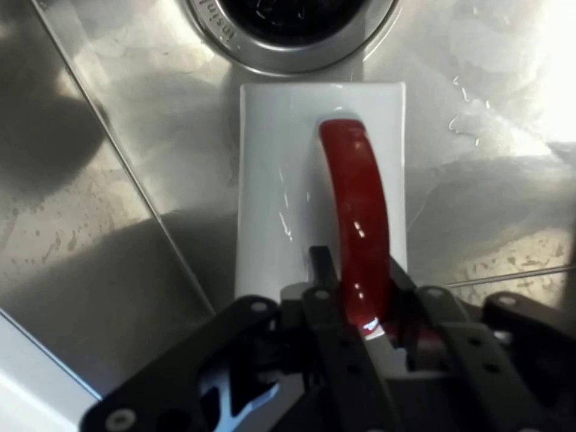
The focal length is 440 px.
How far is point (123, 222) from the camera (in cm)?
29.9
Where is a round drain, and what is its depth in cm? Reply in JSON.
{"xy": [287, 36], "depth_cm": 25.6}
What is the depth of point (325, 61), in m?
0.26
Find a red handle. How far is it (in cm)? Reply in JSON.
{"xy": [359, 194], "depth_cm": 14.1}
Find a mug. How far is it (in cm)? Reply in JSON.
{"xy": [292, 197], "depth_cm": 18.1}
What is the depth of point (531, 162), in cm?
30.6
